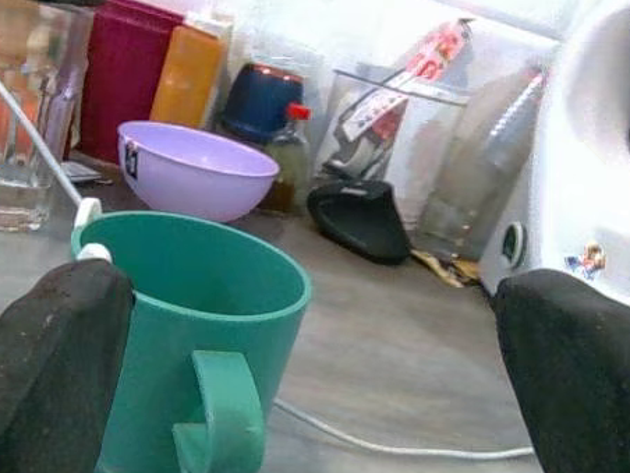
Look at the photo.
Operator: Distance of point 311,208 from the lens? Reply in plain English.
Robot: From the lens, point 311,208 is about 59.0 centimetres away.
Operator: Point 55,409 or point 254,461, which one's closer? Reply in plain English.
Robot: Weighing point 254,461 against point 55,409 for camera distance, the nearer is point 55,409.
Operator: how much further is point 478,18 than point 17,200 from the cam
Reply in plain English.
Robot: The camera's distance to point 478,18 is greater than its distance to point 17,200 by 25.1 centimetres.
